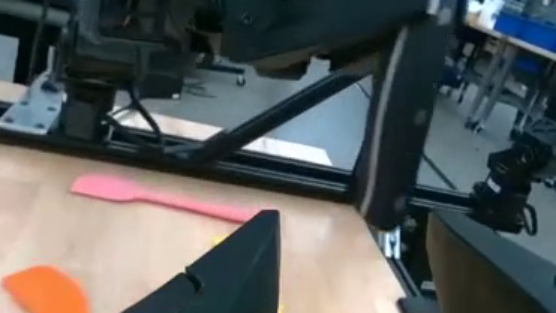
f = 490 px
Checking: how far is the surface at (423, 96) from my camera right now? It's 164 mm away.
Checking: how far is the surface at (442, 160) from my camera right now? It's 3373 mm away.
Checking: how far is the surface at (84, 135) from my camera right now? It's 562 mm away.
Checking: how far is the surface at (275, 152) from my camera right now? It's 734 mm away.
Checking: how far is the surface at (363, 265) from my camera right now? It's 528 mm away.
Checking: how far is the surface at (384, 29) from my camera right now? It's 162 mm away.
